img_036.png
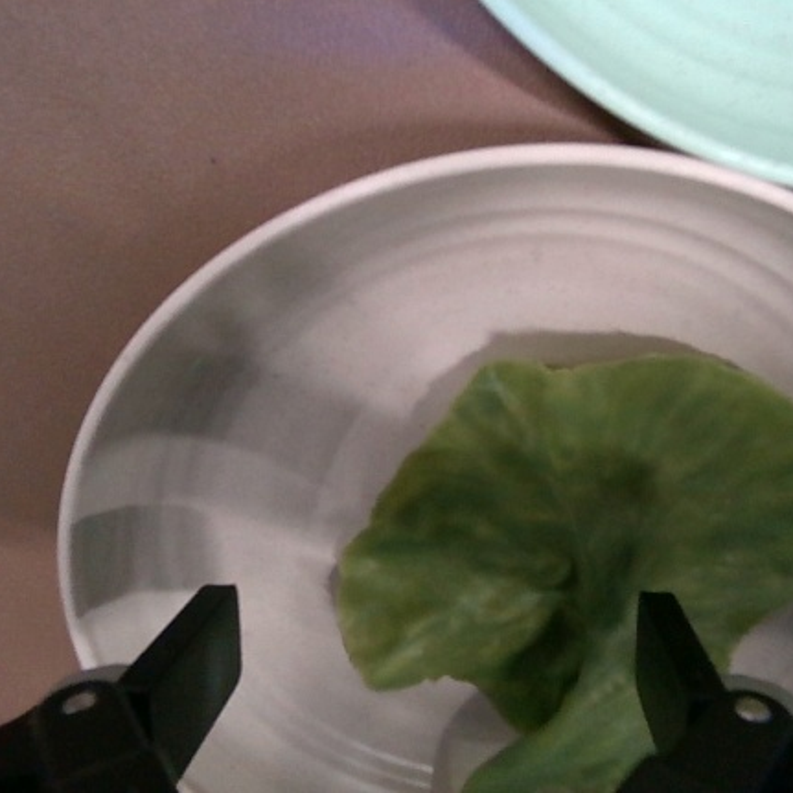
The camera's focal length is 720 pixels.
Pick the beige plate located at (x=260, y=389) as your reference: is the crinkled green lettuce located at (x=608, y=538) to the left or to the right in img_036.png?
Right.
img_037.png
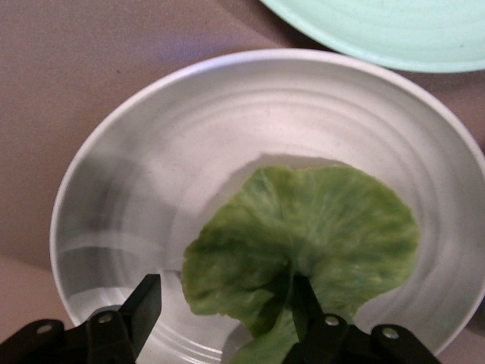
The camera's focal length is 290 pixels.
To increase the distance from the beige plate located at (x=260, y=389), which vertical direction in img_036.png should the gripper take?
Down.
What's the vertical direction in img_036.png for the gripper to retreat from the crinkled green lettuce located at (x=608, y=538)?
Down.
